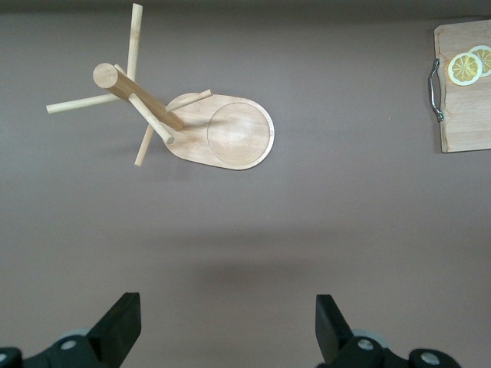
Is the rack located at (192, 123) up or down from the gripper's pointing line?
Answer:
up
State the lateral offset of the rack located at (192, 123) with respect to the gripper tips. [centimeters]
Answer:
9.5 centimeters to the left
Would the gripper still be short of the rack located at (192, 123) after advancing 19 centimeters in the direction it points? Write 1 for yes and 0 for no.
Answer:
1
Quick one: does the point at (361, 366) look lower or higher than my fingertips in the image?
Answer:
lower
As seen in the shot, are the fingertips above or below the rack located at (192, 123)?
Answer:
below
